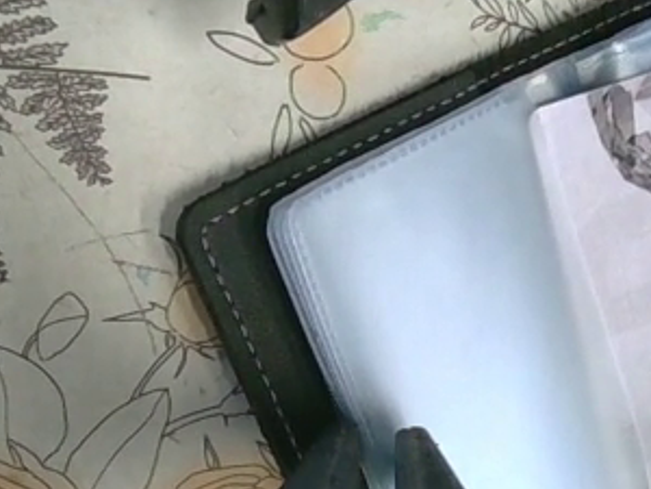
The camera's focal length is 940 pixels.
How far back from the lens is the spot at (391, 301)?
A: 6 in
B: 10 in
A
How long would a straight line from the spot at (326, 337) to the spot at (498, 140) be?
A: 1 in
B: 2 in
B
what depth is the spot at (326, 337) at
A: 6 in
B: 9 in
A
